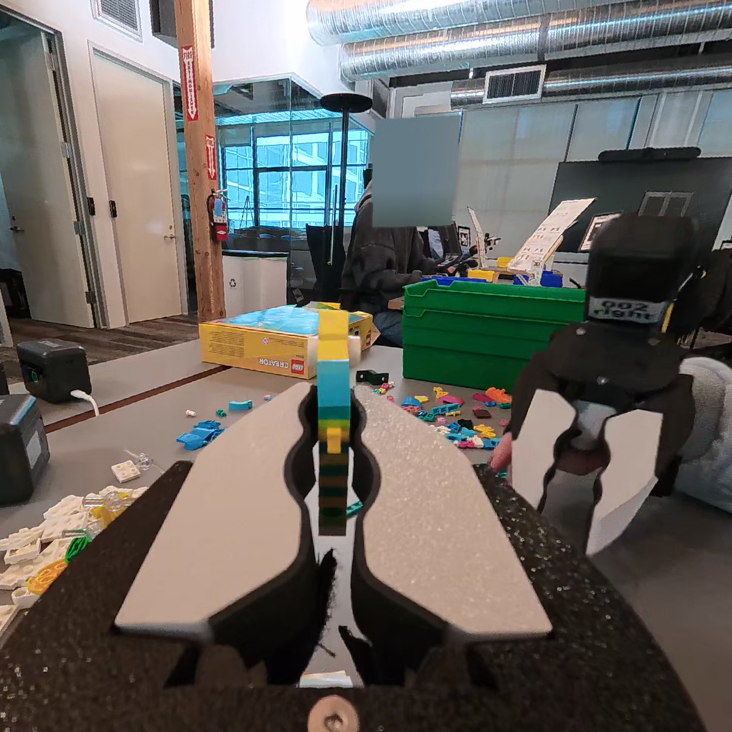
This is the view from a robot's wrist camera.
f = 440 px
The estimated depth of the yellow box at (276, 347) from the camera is 0.62 m.
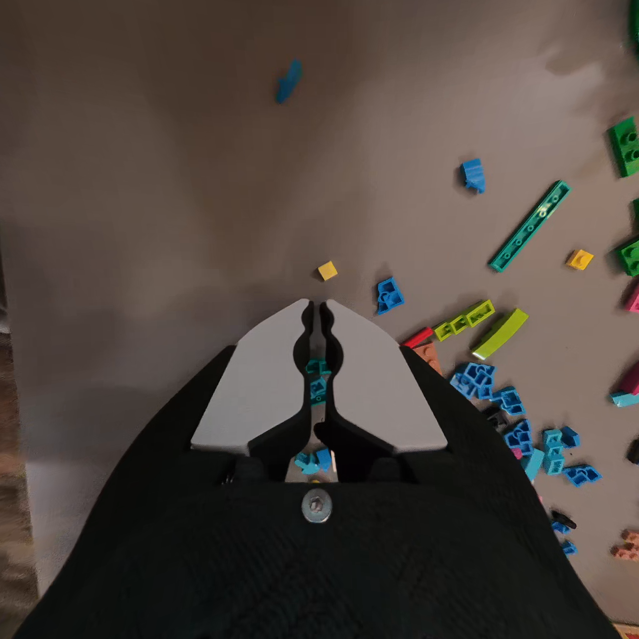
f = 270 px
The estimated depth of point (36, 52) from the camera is 0.12 m.
